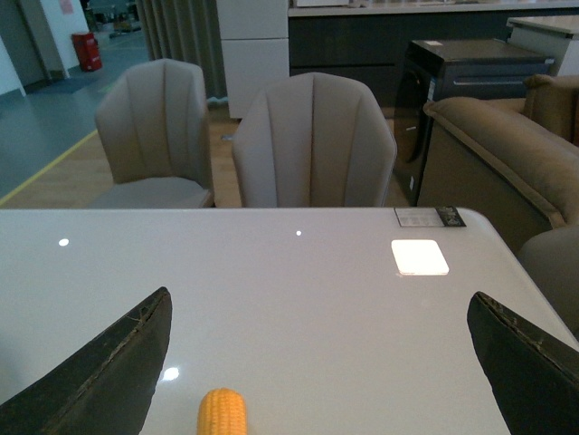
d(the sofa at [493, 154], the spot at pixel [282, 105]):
30.2 inches
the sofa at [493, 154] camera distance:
48.7 inches
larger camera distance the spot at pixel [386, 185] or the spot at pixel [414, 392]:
the spot at pixel [386, 185]
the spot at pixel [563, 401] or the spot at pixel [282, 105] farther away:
the spot at pixel [282, 105]
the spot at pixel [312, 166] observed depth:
41.4 inches
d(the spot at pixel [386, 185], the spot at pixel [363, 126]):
6.8 inches
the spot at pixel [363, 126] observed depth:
38.6 inches
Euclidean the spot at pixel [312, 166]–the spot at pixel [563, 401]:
39.5 inches
